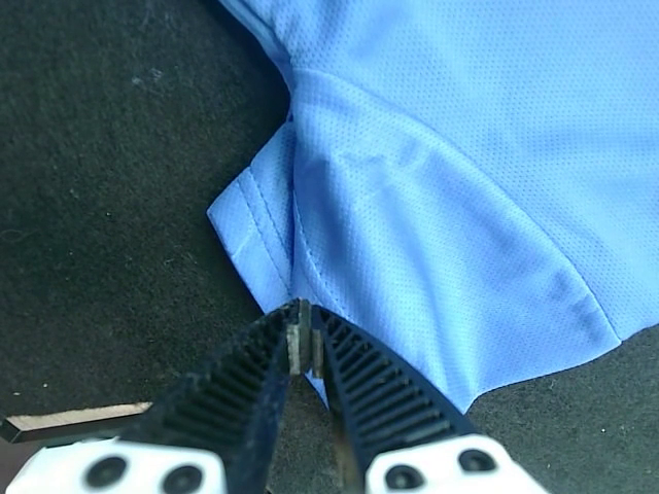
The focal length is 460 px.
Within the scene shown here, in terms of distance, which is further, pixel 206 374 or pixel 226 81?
pixel 226 81

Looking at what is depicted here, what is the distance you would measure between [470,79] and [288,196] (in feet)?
0.209

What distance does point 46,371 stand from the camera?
16.8 cm

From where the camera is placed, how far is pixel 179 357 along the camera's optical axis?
168mm

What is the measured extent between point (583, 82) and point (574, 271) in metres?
0.058

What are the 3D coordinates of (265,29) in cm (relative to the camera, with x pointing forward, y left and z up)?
(12.8, 2.0, 6.0)

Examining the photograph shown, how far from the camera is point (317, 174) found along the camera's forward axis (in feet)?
0.448

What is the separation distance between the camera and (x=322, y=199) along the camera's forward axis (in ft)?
0.456

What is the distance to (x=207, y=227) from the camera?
152 mm

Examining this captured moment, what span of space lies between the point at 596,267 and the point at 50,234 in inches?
6.98

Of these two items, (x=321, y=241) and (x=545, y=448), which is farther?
(x=545, y=448)

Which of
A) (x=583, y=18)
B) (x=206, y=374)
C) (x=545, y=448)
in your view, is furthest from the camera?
(x=545, y=448)

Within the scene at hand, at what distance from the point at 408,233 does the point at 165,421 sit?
0.291ft

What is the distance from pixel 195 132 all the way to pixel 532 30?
0.338ft

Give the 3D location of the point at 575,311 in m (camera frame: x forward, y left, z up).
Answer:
(0.158, -0.080, -0.022)

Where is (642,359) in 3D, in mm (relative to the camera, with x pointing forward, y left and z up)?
(177, -115, -43)

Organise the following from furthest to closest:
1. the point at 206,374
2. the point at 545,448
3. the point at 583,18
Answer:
the point at 545,448 → the point at 583,18 → the point at 206,374

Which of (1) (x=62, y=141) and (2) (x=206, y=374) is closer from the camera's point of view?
(2) (x=206, y=374)

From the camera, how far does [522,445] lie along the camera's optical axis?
0.188 metres

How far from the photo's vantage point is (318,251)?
0.471ft

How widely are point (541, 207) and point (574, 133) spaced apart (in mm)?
24

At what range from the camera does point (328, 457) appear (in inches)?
7.34

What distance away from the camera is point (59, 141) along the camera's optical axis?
0.142 meters
